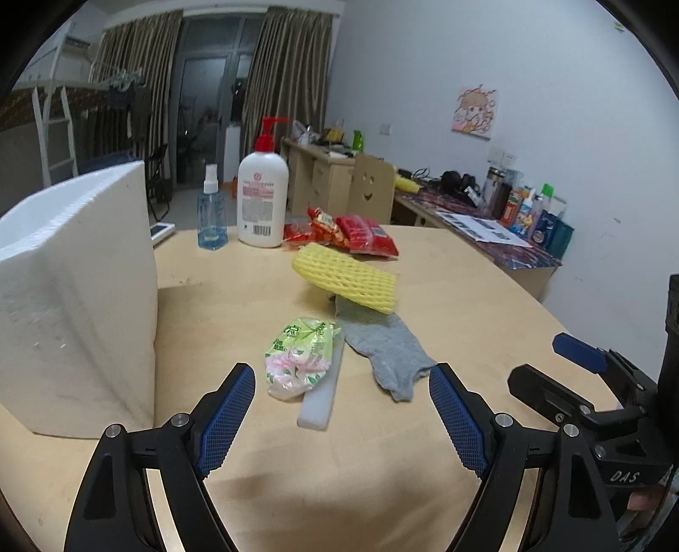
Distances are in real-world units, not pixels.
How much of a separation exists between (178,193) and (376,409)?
3.713 m

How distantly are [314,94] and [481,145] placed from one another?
2.687 m

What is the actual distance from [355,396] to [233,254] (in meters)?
0.271

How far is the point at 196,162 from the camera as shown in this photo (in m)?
2.813

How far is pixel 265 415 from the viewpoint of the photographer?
18.0 cm

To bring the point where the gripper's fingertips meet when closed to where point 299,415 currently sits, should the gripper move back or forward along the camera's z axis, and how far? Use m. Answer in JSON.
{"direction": "forward", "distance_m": 0.047}

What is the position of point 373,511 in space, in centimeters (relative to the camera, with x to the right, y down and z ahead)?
(2.2, 14.4, 13.0)

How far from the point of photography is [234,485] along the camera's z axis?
0.424ft

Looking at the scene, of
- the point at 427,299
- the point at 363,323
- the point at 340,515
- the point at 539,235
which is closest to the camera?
the point at 340,515

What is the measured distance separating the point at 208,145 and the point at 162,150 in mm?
1203

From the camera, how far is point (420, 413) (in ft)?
0.664

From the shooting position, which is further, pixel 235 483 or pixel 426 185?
pixel 426 185

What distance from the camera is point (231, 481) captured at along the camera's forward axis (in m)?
0.131

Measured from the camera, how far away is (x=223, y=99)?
2425 mm

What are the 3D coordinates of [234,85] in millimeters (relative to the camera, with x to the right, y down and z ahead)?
(-1388, -2733, 2362)

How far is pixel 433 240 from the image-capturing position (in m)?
0.545

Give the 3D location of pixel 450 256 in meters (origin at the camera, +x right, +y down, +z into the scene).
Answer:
(0.221, -0.079, 0.491)

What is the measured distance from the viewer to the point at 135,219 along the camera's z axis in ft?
0.517

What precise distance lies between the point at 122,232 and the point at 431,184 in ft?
4.433

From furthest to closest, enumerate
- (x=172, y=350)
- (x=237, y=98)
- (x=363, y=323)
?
(x=237, y=98)
(x=363, y=323)
(x=172, y=350)

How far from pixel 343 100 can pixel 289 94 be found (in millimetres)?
839

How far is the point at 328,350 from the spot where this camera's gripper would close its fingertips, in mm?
84

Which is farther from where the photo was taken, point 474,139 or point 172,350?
point 474,139

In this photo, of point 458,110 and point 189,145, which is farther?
point 189,145

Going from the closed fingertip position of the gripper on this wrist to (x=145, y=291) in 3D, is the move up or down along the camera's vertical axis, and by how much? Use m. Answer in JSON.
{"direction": "up", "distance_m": 0.038}

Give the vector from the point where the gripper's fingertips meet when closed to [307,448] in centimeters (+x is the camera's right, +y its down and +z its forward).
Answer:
(-2.4, 7.5, 3.4)

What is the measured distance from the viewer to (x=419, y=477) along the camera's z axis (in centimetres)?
15.3
